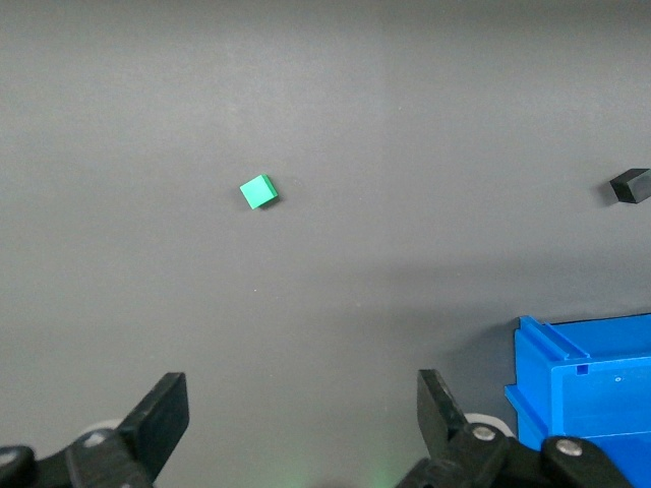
- How far does the camera sit from the blue bin? Reply in plain English.
- It's roughly 62.0 centimetres from the lens.
- open gripper how much for the green cube seen at [258, 191]? Reply in plain English.
- 4.5 centimetres or so.
- Please report the distance between the lens and the green cube seen at [258, 191]. Reply in plain English.
- Roughly 55.0 centimetres.
- Estimate depth: the black cube seen at [630, 185]. Reply in plain English.
- I'd say 53.0 centimetres.
